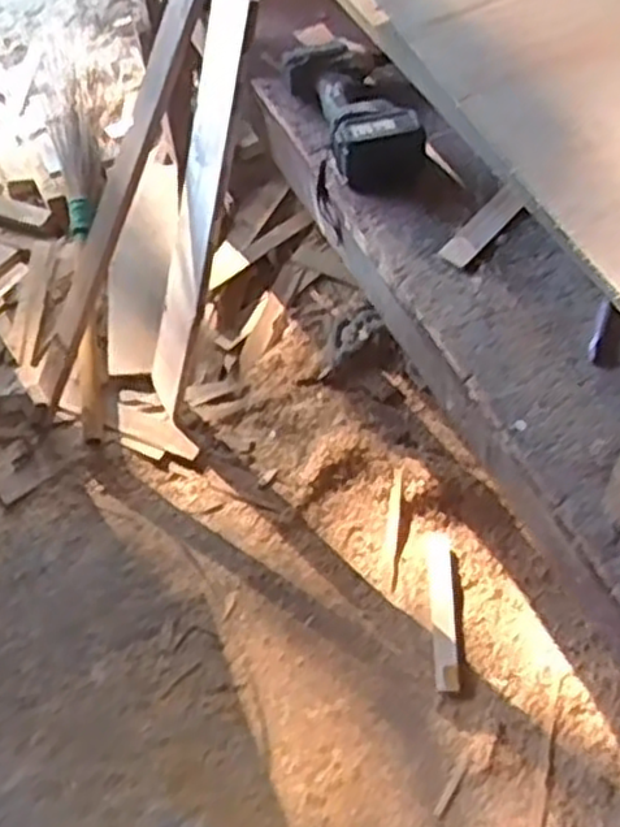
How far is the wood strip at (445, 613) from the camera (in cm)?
166.9
